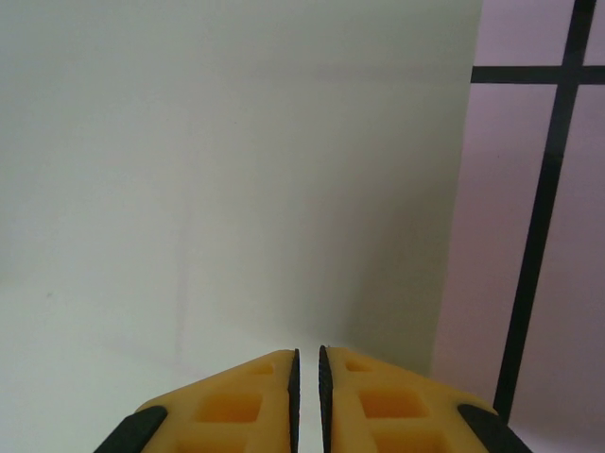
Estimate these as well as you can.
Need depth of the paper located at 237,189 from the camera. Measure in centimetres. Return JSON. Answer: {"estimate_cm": 11.7}
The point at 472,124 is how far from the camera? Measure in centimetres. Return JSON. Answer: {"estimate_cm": 9.0}
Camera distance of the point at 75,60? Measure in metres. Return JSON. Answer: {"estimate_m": 0.143}
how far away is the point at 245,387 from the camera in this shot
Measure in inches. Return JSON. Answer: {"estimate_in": 2.8}
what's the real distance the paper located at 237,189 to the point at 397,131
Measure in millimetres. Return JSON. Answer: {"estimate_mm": 51}
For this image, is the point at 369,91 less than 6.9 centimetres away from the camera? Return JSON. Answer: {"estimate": false}
